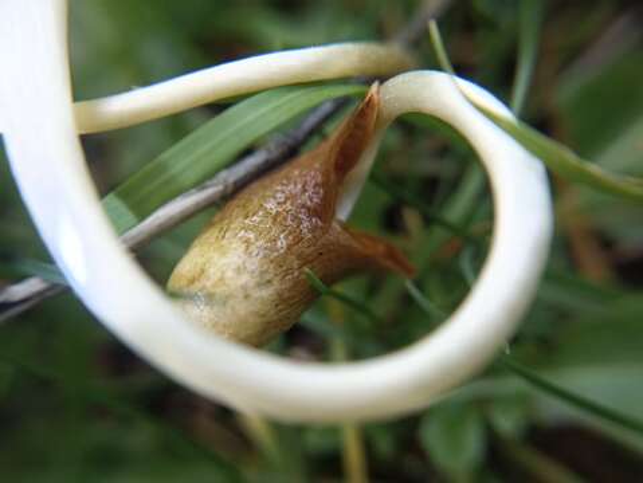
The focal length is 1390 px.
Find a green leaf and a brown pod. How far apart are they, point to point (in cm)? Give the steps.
Green leaf: pixel (211, 149), depth ≈ 7.0 cm
Brown pod: pixel (281, 243), depth ≈ 6.6 cm
Gap in the image plane ≈ 0.6 cm
Depth gap = 7.0 - 6.6 = 0.4 cm
Straight-line distance = √(gap in the image plane² + depth gap²) = √(0.6² + 0.4²) = 0.7 cm
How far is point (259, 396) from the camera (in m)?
0.052
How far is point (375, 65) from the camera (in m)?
0.072
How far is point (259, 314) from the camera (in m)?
0.064
